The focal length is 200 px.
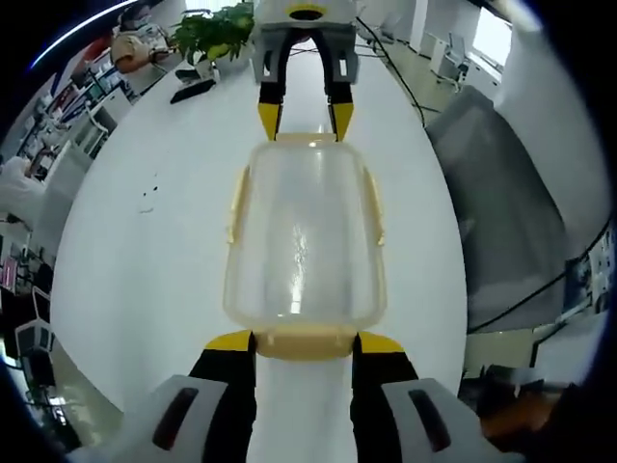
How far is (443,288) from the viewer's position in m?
0.248

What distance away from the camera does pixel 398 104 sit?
405 mm

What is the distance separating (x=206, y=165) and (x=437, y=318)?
1.569 ft

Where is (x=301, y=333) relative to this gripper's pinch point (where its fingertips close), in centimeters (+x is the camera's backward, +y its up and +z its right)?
(1.1, -0.6, 0.0)

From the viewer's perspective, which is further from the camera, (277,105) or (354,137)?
(354,137)

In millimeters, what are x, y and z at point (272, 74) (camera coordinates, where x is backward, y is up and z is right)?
(-137, 147, -29)

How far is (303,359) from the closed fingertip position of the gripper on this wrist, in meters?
0.028

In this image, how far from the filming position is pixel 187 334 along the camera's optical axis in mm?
243

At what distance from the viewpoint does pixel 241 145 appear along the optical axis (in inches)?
14.27

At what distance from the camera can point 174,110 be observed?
467 millimetres

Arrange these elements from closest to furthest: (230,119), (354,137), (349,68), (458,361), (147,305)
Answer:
(349,68) < (458,361) < (147,305) < (354,137) < (230,119)

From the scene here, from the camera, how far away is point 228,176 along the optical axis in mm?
335

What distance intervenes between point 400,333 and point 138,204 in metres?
0.544

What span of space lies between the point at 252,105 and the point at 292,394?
58.7 cm

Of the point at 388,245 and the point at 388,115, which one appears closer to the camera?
the point at 388,245

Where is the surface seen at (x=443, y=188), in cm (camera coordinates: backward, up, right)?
(-30.8, 9.4, 26.0)

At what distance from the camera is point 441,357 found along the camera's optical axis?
21.2 cm

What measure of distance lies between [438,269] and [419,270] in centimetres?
3.5

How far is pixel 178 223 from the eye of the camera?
1.009ft

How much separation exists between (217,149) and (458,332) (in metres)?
0.546

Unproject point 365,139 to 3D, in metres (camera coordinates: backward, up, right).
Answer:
(-0.353, 0.195, 0.119)

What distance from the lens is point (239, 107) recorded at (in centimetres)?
41.9

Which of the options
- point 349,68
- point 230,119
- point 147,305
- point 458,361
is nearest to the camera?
point 349,68

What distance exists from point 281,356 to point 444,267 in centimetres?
27.5

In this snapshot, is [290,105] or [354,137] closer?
[354,137]

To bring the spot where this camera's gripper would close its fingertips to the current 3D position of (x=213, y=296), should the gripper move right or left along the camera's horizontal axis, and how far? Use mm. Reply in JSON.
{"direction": "left", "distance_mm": 127}

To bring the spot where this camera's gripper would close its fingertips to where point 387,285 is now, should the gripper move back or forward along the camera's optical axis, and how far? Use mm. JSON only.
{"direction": "forward", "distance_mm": 132}
